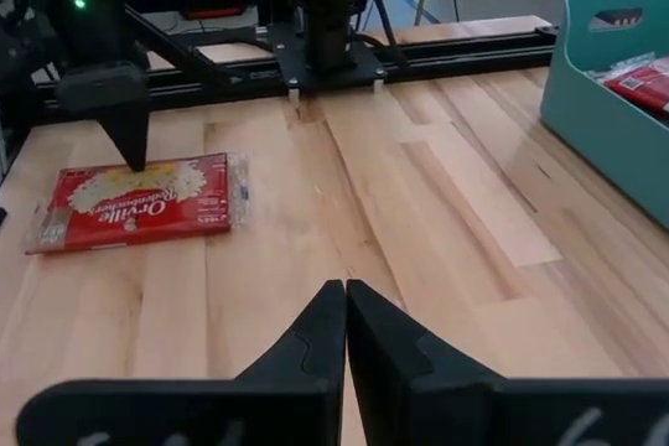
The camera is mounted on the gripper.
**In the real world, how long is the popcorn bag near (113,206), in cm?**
~18.0 cm

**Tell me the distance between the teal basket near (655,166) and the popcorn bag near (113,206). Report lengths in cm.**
~44.3 cm

